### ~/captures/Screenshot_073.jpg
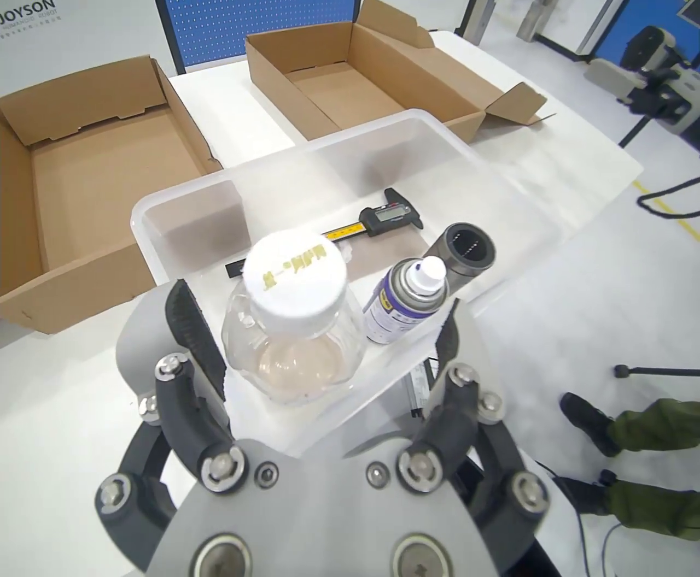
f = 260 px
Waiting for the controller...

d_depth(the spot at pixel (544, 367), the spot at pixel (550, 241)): 821 mm
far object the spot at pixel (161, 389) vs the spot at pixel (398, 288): the spot at pixel (398, 288)
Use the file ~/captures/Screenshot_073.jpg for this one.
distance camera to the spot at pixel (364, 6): 443 mm
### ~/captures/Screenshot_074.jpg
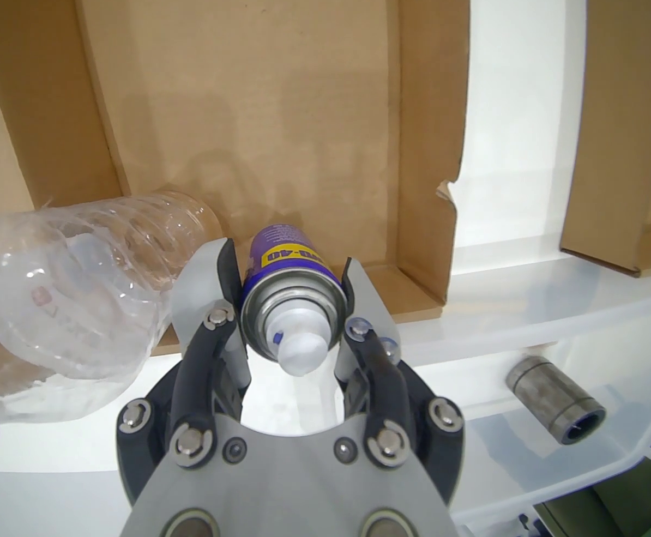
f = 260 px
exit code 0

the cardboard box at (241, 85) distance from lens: 160 mm
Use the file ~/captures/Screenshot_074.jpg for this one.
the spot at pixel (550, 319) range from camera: 150 mm
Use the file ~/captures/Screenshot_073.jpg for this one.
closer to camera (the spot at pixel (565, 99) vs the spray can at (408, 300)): the spray can at (408, 300)
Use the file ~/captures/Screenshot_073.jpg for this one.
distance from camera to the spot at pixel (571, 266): 1306 mm
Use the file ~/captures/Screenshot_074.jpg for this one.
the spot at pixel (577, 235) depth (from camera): 226 mm
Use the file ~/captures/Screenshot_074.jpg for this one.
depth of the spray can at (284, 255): 116 mm
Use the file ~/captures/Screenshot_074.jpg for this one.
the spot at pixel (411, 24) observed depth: 149 mm
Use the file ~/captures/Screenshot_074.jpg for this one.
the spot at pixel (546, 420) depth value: 248 mm
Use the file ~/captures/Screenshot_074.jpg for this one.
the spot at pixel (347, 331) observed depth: 97 mm
